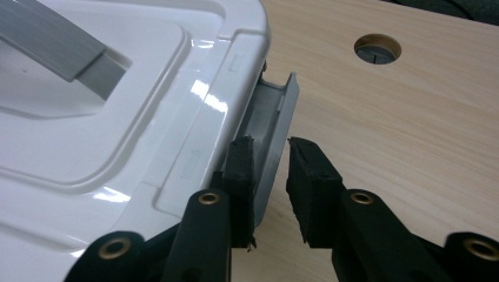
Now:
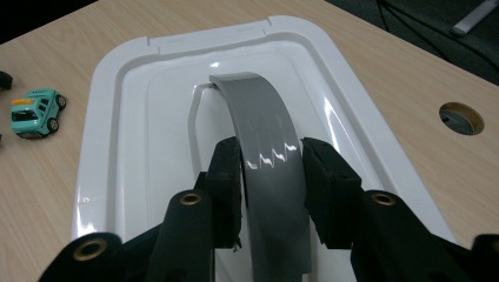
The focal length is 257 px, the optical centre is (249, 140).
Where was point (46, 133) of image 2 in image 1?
out of view
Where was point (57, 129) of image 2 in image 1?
out of view
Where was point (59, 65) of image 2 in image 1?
out of view
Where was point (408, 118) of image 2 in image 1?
[322, 61]
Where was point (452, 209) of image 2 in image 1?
[372, 143]
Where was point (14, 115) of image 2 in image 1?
out of view
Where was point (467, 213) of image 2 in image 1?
[389, 143]
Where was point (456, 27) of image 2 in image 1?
out of view
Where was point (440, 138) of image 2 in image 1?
[357, 73]
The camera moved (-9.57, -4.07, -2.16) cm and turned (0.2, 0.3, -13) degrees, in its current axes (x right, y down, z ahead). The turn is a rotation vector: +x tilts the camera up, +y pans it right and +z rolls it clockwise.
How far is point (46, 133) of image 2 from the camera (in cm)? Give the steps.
Match in image 1: out of view, so can't triangulate
Depth: about 29.5 cm
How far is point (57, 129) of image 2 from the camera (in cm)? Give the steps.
Match in image 1: out of view, so can't triangulate
Depth: about 30.5 cm
